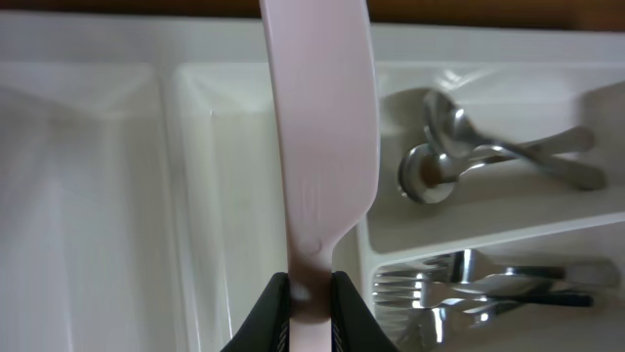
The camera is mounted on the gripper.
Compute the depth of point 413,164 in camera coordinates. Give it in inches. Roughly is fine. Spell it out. eight inches
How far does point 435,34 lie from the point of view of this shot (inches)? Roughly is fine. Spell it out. seven inches
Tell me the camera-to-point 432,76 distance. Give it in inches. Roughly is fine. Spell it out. seven inches
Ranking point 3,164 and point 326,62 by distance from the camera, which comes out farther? point 3,164
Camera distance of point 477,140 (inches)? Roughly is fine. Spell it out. nine inches
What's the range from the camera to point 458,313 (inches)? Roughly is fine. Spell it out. nine inches
